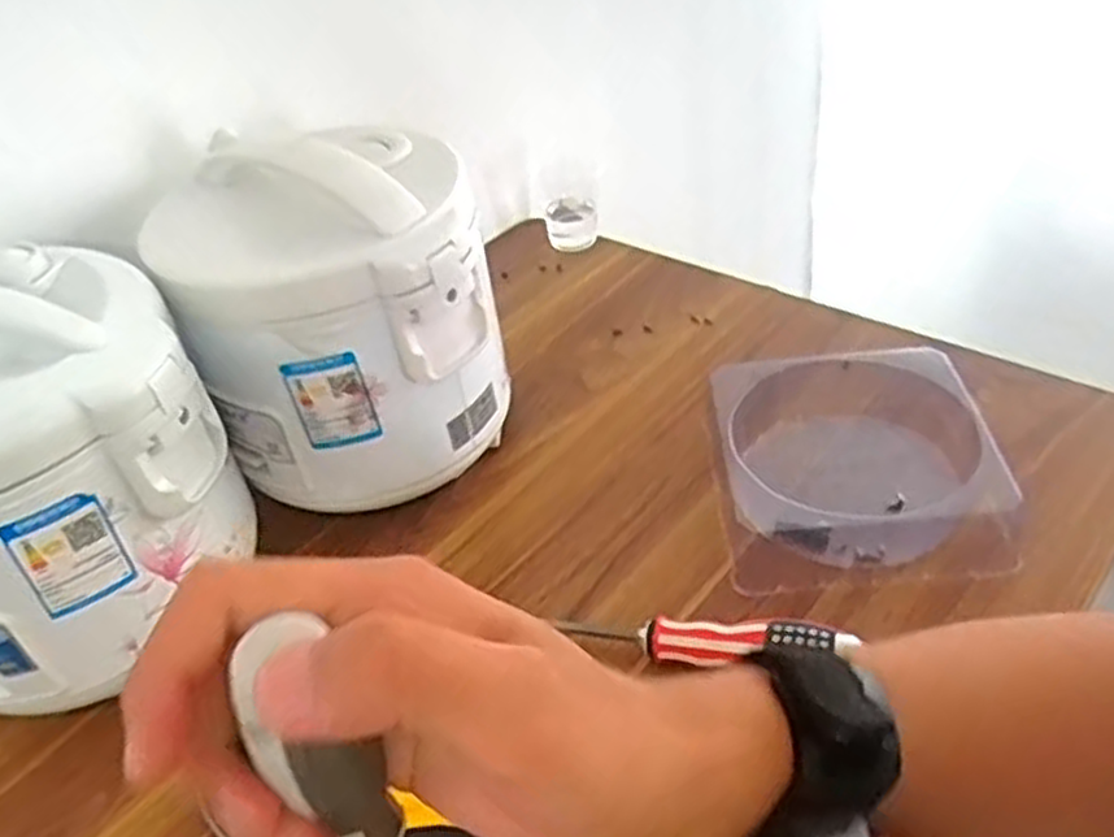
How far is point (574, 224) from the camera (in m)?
0.887
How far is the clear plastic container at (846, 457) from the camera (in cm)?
59.5
